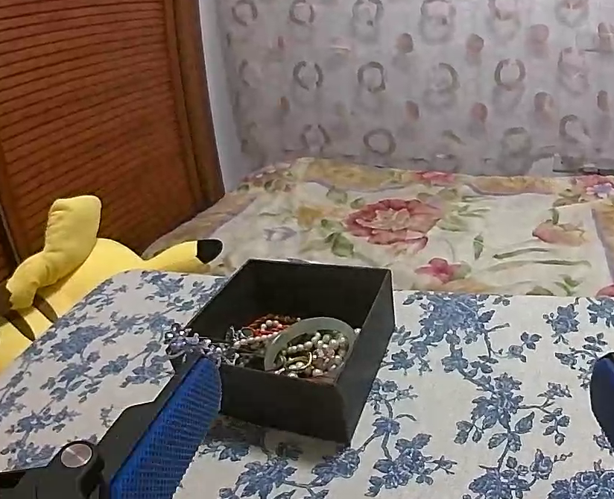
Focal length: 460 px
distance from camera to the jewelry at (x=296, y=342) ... 36 cm
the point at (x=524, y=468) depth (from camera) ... 23 cm
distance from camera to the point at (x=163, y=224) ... 137 cm
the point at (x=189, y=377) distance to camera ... 10 cm
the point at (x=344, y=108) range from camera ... 219 cm
